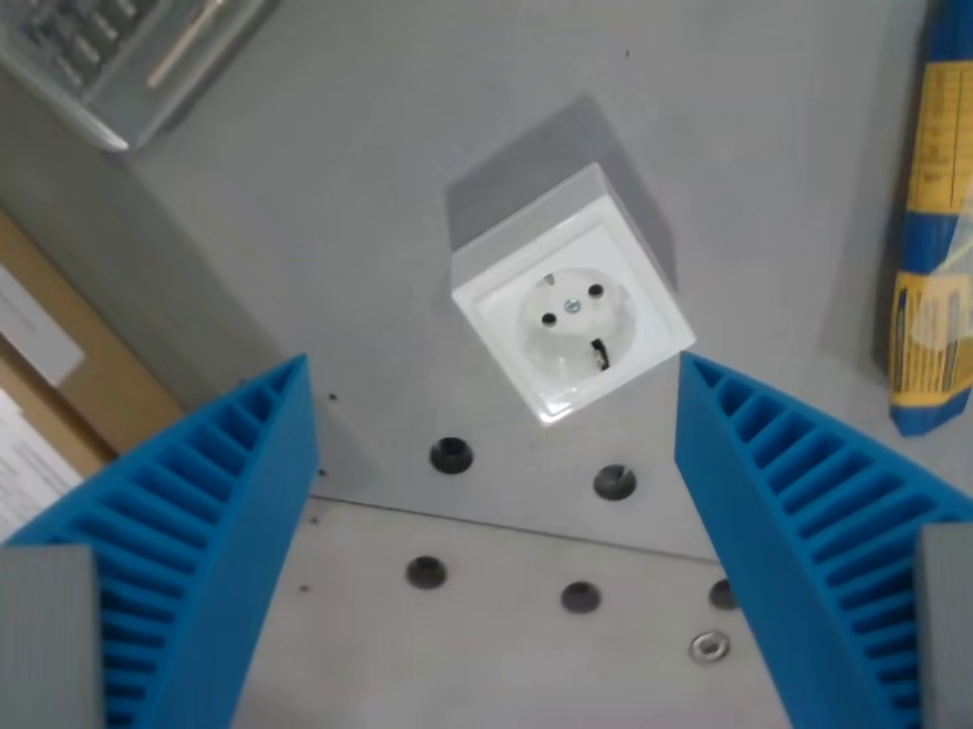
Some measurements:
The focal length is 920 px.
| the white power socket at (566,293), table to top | 49 mm |
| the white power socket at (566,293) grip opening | 63 mm |
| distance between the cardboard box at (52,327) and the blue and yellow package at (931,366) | 311 mm |
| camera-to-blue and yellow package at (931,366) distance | 329 mm |
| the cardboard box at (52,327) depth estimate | 327 mm |
